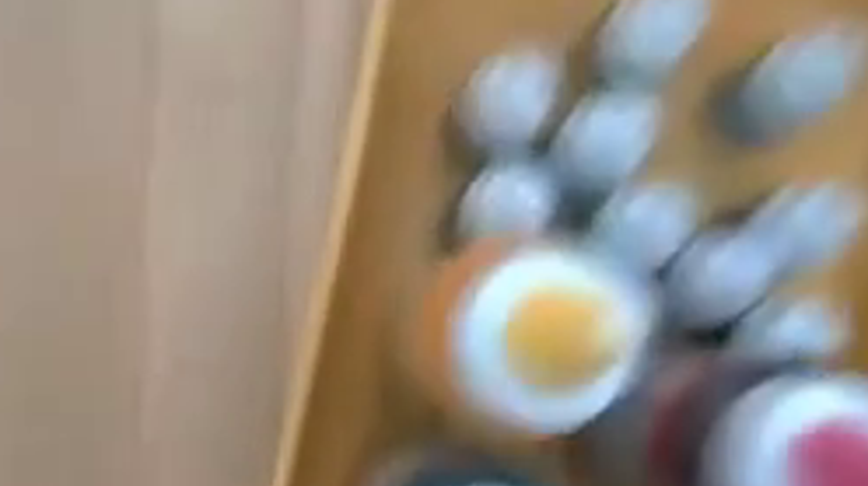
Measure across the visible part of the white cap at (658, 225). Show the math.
Actual size: about 1.9 cm
Edges: (607, 200), (689, 241)
Size in the image = sqrt((689 - 607)^2 + (241 - 200)^2) = 92 px
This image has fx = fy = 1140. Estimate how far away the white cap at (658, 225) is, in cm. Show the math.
Depth = focal length * actual size / size in the image = 1140 * 1.9 / 92 = 23.5 cm
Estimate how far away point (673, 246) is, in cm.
23.1
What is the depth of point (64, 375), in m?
0.25
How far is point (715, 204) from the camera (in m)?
0.26
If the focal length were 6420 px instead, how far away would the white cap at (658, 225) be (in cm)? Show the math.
Depth = focal length * actual size / size in the image = 6420 * 1.9 / 92 = 132.6 cm
